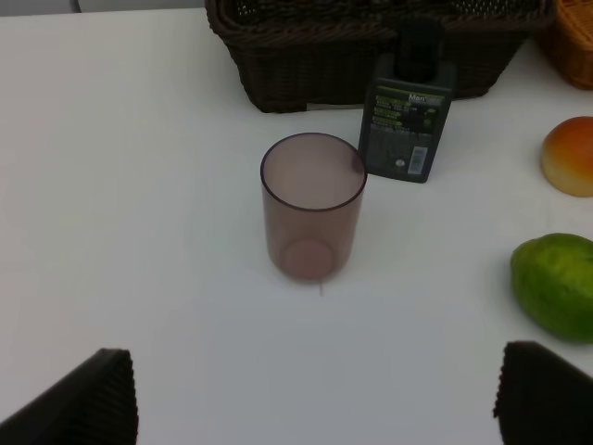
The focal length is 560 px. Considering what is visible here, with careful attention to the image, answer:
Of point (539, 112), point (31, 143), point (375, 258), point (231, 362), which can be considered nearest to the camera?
point (231, 362)

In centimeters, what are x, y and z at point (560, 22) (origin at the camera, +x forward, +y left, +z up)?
(56.8, -25.9, 20.4)

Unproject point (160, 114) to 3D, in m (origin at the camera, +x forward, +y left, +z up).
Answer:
(0.522, 0.130, 0.103)

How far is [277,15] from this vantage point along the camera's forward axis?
1.950 feet

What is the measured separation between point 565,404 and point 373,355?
0.297 m

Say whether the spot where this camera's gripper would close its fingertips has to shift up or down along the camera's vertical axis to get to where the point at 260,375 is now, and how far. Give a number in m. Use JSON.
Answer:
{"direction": "down", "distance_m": 0.069}

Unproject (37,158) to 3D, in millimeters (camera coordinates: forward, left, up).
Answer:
(482, 224, 58)

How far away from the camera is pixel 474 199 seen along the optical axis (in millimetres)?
478

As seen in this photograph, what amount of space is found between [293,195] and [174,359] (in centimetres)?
13.7

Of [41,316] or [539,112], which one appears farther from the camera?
[539,112]

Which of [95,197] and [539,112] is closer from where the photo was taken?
[95,197]

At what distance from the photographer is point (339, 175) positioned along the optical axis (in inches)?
14.93

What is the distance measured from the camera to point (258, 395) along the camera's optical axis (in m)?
0.366

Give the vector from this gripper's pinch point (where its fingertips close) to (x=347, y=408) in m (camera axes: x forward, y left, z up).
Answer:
(0.240, -0.027, -0.087)

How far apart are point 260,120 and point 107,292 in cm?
21.4

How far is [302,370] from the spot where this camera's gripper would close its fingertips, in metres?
0.263

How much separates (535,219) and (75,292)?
0.364m

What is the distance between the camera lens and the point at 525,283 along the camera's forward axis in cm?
38.6

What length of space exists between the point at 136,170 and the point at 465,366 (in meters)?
0.305

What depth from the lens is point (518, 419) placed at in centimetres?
11.4

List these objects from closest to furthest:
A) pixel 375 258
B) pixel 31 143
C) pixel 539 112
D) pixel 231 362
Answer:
pixel 231 362
pixel 375 258
pixel 31 143
pixel 539 112

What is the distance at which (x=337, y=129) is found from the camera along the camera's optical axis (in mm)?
523

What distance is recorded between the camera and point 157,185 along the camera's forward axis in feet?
1.542

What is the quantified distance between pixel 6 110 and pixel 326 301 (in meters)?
0.344

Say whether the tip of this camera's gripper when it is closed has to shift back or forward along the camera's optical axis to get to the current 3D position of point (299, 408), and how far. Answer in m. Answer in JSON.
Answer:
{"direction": "forward", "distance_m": 0.238}

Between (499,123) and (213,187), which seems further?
(499,123)

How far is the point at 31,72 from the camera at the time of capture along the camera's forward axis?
547mm
